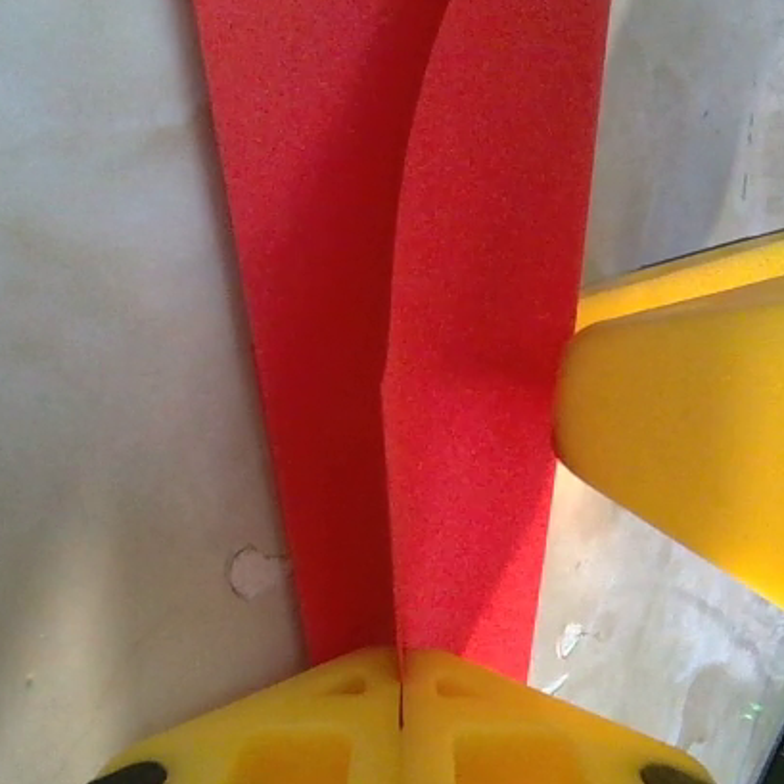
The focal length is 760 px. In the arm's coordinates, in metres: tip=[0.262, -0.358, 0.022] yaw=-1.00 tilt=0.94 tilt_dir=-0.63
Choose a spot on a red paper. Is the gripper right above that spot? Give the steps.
Red paper: pixel (411, 211)
Going straight down, the gripper lands at: (362, 670)
Error right in the picture: about 0.003 m
Error up in the picture: about 0.059 m
Picture right, in the arm's axes = (cos(yaw), sin(yaw)) = (cos(-1.00), sin(-1.00)) = (0.540, -0.841)
Picture up, in the arm's axes = (-sin(yaw), cos(yaw)) = (0.841, 0.540)
Move = error right * picture right + error up * picture up = 0.003 * (0.540, -0.841) + 0.059 * (0.841, 0.540) = (0.051, 0.029) m
New position = tip + move = (0.262, -0.358) + (0.051, 0.029) = (0.313, -0.329) m
Length of the move = sqrt(0.051^2 + 0.029^2) = 0.059 m
Lined up (within 0.02 m)? 0.059 >= 0.02, so no
